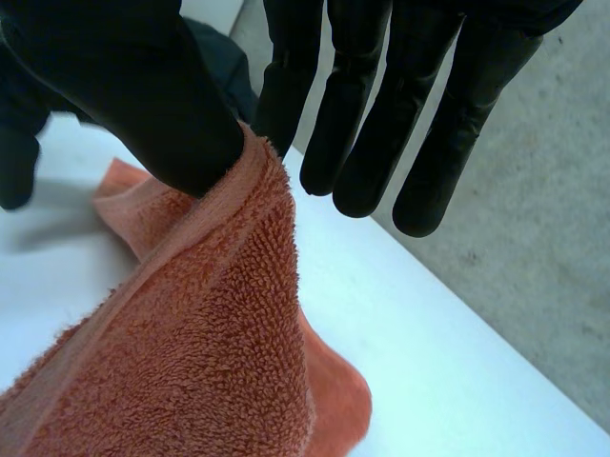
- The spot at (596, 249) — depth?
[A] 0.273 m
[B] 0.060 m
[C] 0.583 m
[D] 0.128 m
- [C]
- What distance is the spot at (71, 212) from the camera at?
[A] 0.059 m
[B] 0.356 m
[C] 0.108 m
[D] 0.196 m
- [B]
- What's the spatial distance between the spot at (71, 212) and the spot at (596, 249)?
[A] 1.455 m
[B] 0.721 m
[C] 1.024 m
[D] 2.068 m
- [B]
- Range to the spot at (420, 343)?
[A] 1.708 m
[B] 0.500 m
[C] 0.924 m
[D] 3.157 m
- [B]
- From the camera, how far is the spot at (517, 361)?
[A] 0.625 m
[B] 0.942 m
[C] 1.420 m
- [A]
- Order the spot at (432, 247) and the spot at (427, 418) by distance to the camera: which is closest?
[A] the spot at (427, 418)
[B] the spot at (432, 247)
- [A]
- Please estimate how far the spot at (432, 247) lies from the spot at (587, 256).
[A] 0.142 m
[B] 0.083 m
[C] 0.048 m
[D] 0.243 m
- [D]
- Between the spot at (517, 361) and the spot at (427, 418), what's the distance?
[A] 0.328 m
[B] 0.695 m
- [A]
